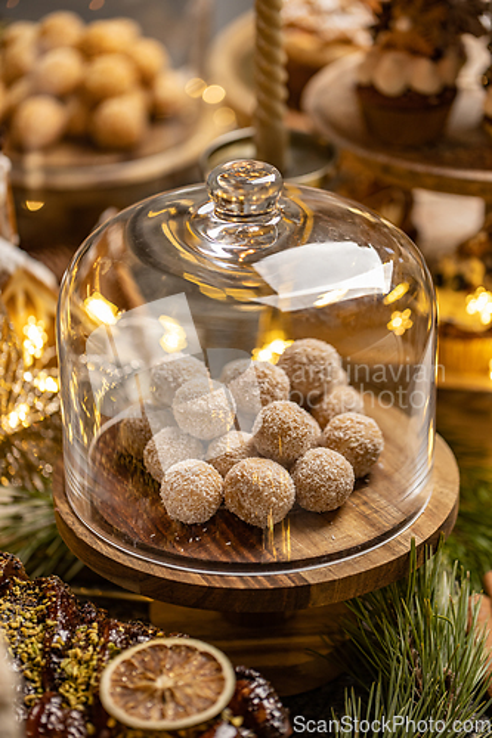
Measured along its longest side, the dried orange slice is about 2.2 inches.
The breadth of the truffle ball near column 259, row 492 is about 1.3 inches.
The straight-line distance between the dried orange slice near column 167, row 684 and the truffle ball near column 259, row 492 is 4.4 inches.
